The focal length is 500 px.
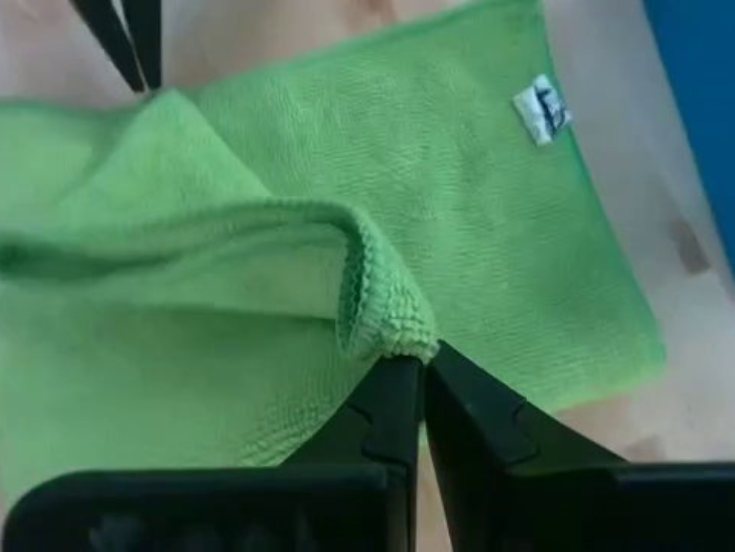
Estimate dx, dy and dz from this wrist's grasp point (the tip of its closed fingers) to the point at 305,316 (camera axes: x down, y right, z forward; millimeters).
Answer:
(-4, -35, 65)

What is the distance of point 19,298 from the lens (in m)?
0.178

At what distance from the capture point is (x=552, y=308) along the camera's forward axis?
174 mm

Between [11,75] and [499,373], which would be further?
[11,75]

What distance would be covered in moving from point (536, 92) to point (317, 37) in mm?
90

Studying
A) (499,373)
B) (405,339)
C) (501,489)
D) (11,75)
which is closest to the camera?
(501,489)

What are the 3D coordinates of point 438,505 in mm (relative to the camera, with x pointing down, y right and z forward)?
(78, 24, 169)

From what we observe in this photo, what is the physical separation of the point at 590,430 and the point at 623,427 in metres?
0.012

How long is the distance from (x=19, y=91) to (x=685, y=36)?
0.261 metres

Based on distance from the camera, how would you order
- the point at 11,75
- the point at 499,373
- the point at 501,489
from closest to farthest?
the point at 501,489
the point at 499,373
the point at 11,75

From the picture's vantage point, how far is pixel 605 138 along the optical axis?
0.612ft

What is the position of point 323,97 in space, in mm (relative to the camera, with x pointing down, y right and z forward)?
(-68, -16, 191)

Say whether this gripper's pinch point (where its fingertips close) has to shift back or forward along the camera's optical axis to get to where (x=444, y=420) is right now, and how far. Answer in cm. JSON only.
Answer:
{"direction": "back", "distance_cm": 2.3}

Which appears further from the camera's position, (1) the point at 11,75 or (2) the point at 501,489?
(1) the point at 11,75

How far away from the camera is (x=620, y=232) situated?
0.180m

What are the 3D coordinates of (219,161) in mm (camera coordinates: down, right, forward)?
(-41, -53, 181)

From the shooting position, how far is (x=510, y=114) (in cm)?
18.7

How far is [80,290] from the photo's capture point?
7.01 inches

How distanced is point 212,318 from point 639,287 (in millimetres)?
152

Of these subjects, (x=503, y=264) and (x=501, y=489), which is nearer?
(x=501, y=489)

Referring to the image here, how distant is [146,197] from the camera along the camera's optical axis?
17.7 centimetres

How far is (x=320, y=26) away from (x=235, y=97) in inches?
1.85

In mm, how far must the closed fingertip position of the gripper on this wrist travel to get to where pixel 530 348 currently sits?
75

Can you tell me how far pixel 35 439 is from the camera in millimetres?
172

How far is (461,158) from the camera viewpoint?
0.185 metres

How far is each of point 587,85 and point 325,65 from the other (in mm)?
103

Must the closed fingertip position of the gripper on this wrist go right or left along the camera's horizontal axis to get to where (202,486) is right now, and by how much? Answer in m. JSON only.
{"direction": "left", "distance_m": 0.025}
